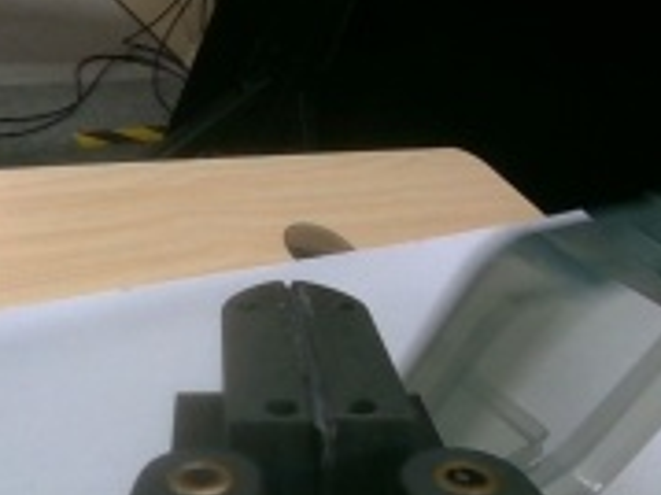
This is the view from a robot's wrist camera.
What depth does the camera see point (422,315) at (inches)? approx. 15.8 inches
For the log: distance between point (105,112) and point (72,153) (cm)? approx. 20.8 centimeters
